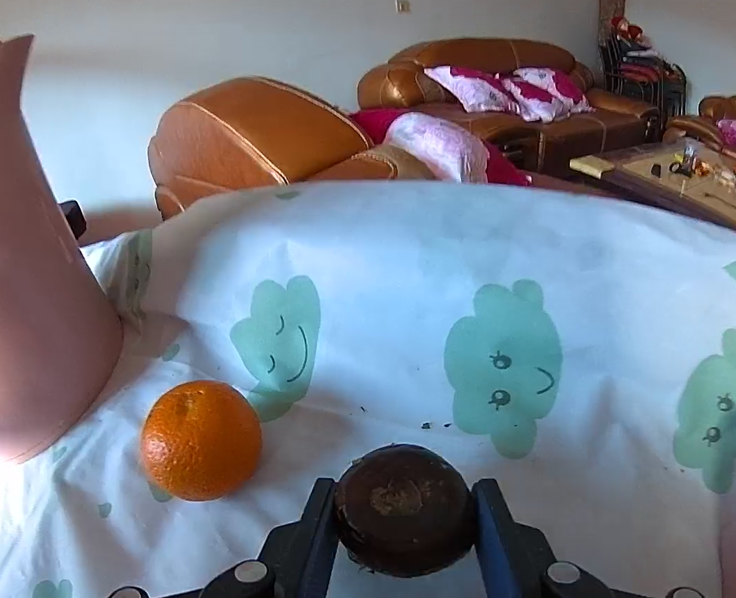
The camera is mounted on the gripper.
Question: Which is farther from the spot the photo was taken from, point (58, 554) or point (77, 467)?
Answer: The farther one is point (77, 467).

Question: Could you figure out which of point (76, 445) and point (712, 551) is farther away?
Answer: It's point (76, 445).

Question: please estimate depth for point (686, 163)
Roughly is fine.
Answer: Estimated at 133cm.

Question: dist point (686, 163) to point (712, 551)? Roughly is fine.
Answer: Straight line: 183cm.

